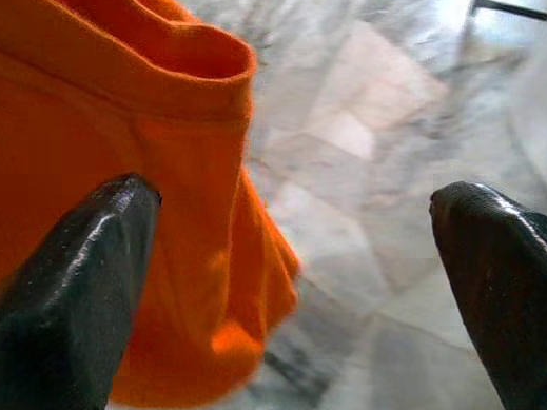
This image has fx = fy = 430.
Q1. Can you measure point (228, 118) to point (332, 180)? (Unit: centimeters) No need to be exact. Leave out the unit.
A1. 81

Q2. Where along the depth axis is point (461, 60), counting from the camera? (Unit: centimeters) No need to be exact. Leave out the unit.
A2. 100

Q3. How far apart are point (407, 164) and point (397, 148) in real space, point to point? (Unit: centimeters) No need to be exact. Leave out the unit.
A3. 5

